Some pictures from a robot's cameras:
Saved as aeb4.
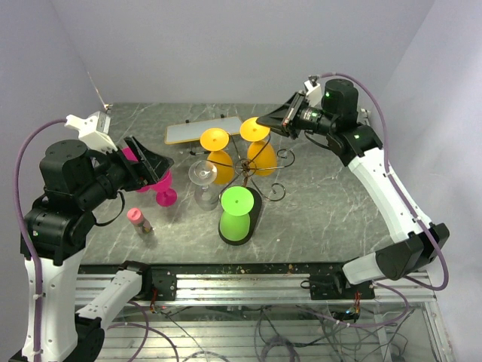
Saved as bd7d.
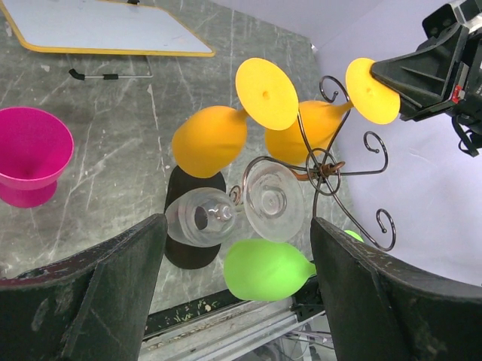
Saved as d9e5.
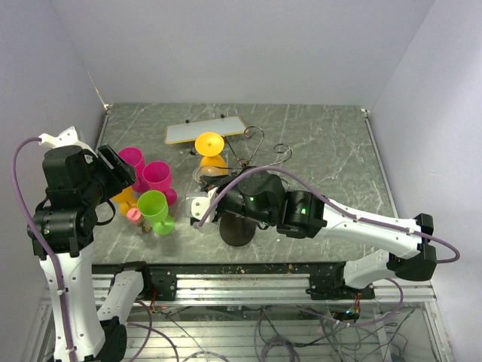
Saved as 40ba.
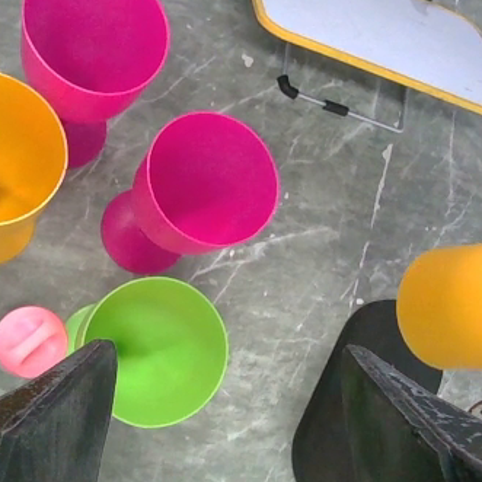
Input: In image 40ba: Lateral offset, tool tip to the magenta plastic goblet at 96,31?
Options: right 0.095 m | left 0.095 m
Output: left 0.095 m
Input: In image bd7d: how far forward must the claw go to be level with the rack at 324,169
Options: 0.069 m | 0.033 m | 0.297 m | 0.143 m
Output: 0.143 m
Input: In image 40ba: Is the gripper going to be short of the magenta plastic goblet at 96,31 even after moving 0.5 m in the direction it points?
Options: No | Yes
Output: No
